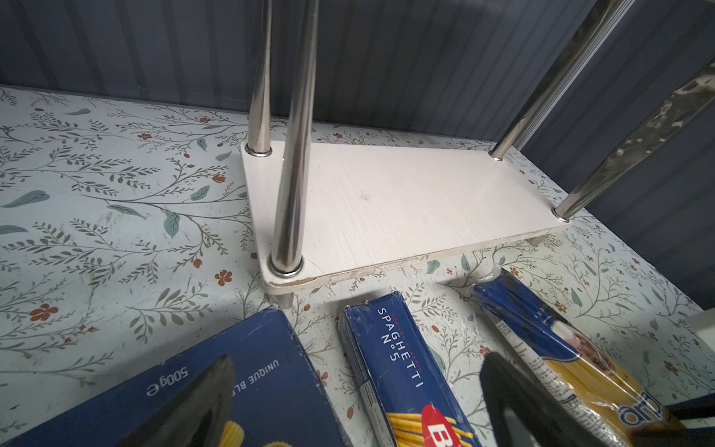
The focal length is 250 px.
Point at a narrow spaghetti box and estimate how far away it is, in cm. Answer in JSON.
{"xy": [415, 413], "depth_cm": 19.1}
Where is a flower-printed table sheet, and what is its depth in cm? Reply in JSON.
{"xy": [130, 275], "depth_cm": 23.5}
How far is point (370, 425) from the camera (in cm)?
21.3
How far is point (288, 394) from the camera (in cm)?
15.0
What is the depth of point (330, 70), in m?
0.513
